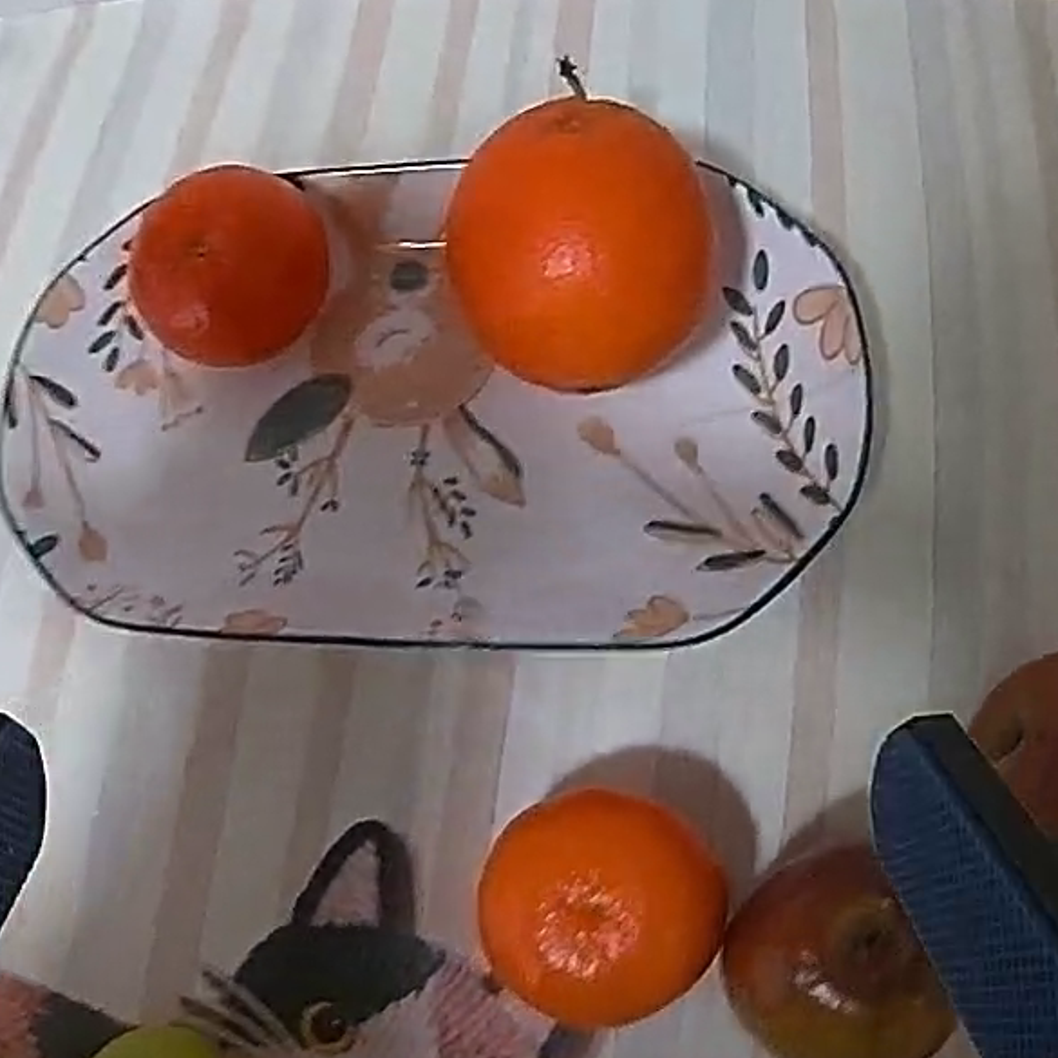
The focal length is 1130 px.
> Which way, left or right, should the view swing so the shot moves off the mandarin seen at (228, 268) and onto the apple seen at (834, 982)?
right
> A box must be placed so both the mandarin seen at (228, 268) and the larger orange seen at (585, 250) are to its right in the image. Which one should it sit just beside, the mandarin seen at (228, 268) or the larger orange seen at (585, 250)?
the mandarin
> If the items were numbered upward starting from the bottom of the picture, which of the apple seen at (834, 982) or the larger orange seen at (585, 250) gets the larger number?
the larger orange
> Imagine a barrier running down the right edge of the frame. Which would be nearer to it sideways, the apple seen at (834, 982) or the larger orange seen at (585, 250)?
the apple
